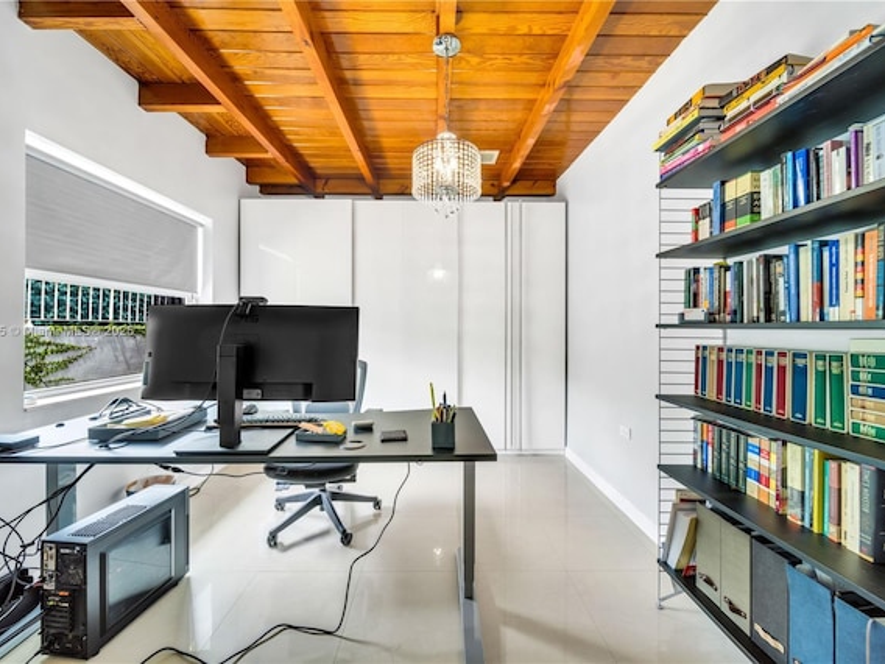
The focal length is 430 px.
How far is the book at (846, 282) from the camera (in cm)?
115.0
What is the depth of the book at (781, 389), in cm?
143.5
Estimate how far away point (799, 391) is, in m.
1.38
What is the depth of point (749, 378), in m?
1.57
